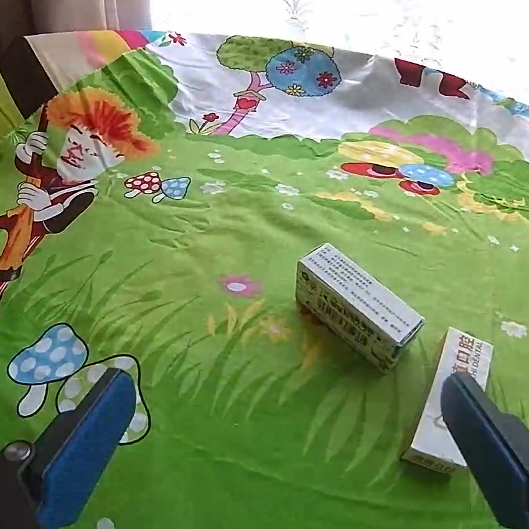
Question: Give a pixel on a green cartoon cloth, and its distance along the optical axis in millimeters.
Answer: 221,435, 168 mm

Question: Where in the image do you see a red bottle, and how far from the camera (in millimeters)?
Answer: not in this picture

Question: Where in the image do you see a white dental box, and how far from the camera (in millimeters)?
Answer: 429,426, 159 mm

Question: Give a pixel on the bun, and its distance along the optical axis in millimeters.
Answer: no bun in this image

